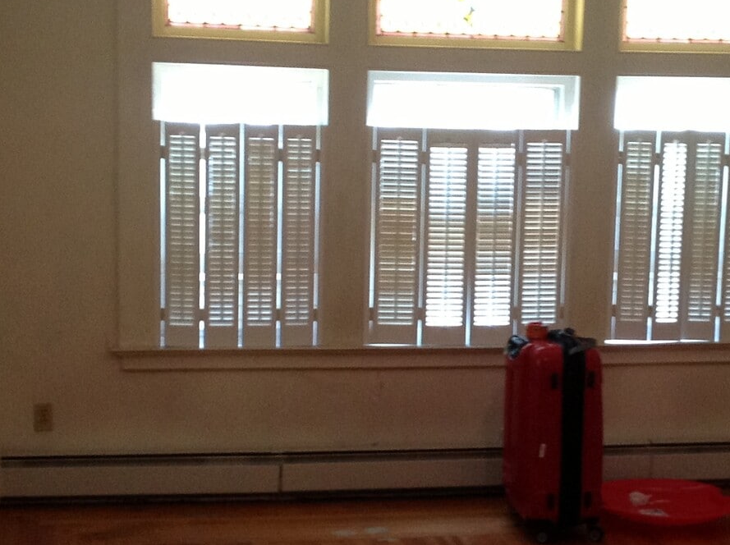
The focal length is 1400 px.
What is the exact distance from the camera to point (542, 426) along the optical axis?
17.0 ft

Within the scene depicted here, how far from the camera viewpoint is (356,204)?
5644 millimetres

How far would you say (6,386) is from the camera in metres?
5.50

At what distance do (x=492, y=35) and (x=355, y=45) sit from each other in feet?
1.89

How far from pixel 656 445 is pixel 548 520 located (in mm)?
935

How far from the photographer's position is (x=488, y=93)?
5.79 metres

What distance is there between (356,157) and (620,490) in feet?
5.67

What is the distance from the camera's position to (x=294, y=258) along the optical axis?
5.64 meters

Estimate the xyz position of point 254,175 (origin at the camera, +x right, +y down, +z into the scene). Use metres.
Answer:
(-0.43, -0.38, 5.56)

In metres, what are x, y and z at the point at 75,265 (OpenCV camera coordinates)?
(-1.12, -0.02, 5.49)

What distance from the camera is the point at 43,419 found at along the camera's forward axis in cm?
553

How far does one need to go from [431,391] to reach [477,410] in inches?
8.5

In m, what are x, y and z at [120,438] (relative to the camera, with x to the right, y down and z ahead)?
(-0.97, 0.66, 5.60)

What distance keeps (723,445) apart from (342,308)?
1.77m

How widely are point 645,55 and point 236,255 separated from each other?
187 centimetres

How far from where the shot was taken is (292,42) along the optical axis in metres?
5.54

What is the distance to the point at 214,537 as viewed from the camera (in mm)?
5183

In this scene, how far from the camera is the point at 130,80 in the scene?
5446 millimetres
